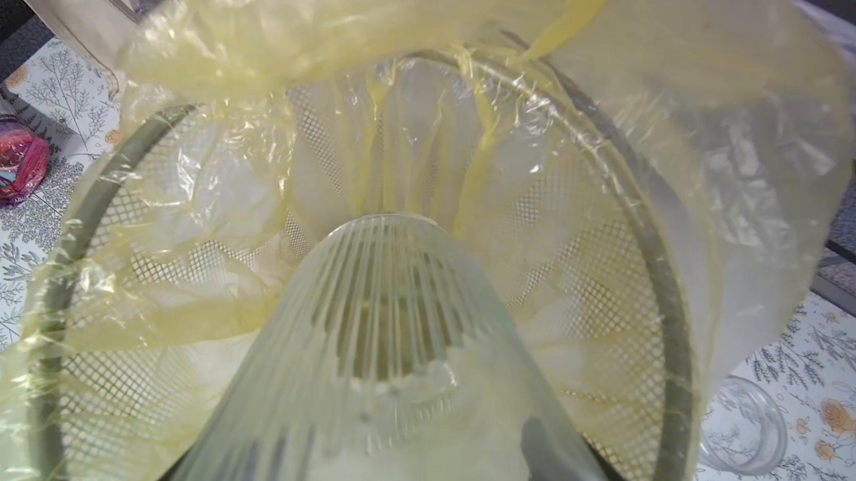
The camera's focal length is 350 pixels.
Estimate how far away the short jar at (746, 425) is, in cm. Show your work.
True span ≈ 9.3 cm
Endpoints: (735, 474), (757, 384)
Span in pixels = √((757 - 735)² + (474 - 384)²) = 93 px
Depth = focal length · true span / span in pixels = 350 · 9.3 / 93 = 35.0 cm
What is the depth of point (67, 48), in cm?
47.0
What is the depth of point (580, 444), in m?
0.07
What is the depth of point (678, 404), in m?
0.12
